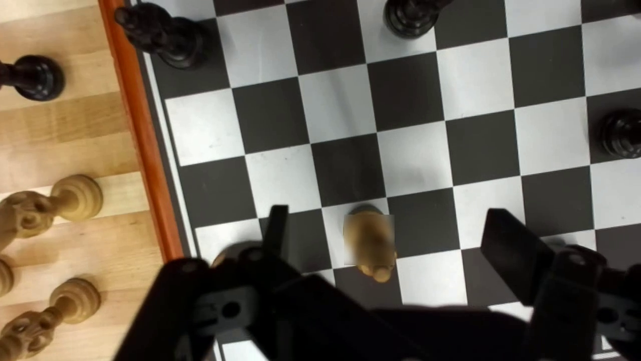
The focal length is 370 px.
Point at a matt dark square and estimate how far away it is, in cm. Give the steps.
Location: (546, 53)
Edge pixels: (512, 72), (582, 60)
Apparent size = sqrt((582 - 512)^2 + (72 - 60)^2) = 71 px
True size ≈ 3.9 cm
Distance = focal length * true size / apparent size = 370 * 3.9 / 71 = 20.3 cm
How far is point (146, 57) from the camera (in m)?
0.213
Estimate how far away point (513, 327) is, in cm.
8.8
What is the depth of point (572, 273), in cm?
10.7
